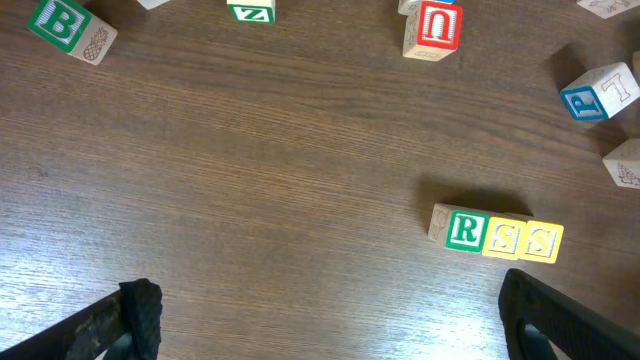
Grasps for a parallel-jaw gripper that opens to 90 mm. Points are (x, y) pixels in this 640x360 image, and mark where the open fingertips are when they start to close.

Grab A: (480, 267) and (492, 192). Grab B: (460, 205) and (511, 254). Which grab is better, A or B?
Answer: A

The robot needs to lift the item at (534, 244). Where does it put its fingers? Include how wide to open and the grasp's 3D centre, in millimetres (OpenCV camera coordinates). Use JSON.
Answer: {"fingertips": [[480, 261], [492, 198]], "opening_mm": 54, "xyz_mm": [138, 41, 267]}

